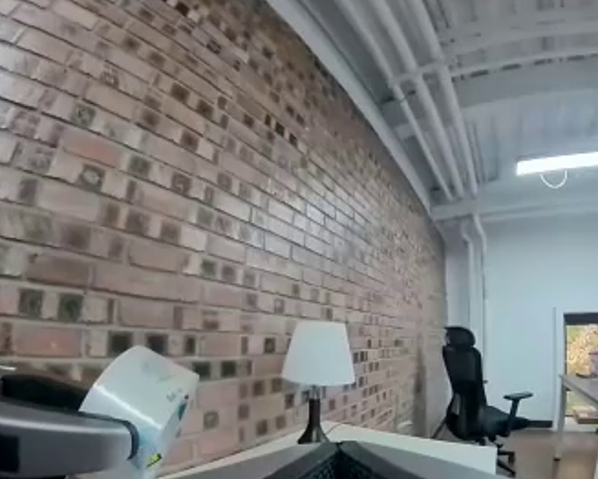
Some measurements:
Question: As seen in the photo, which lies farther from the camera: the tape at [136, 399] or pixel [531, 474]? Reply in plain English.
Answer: I think pixel [531, 474].

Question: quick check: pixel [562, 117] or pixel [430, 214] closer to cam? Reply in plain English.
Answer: Pixel [562, 117] is nearer.

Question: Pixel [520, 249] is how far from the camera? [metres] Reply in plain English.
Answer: Estimated at 2.71 metres.

